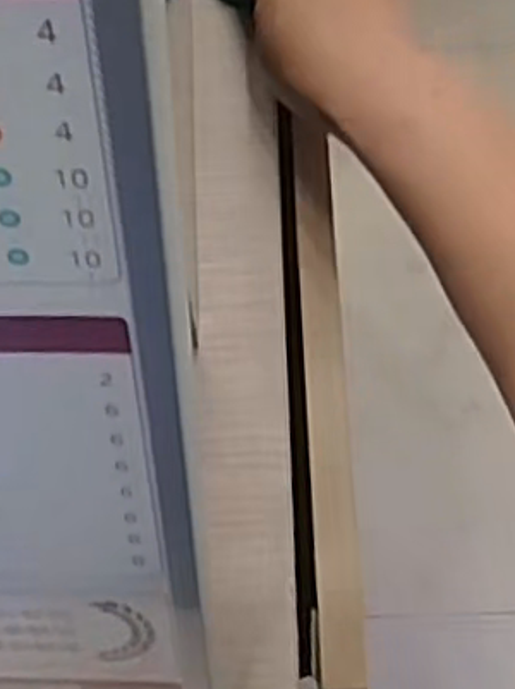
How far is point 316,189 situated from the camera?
1.541 feet

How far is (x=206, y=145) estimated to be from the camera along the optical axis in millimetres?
462

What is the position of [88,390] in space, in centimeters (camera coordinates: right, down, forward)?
(-4.0, 1.0, 24.2)

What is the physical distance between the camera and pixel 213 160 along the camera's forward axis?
460 mm

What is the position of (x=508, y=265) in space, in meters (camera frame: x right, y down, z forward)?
(0.085, -0.027, 0.351)

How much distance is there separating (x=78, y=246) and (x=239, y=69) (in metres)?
0.29

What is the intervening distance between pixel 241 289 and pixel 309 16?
0.391 feet

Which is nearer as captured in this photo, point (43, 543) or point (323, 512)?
point (43, 543)

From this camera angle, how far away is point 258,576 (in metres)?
0.41

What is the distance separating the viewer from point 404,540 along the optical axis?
1156mm

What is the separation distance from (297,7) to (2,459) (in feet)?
0.76

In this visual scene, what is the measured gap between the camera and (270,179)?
460mm

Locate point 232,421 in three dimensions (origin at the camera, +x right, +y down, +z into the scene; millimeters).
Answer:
(-10, 30, 421)

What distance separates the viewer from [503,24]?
149.9 centimetres

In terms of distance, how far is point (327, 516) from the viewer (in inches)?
16.81

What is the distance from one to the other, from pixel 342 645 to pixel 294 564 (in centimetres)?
3.7

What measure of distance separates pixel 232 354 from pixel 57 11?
0.901 ft

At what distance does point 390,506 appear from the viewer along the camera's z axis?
1.17m

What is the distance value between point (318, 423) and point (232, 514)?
0.182ft
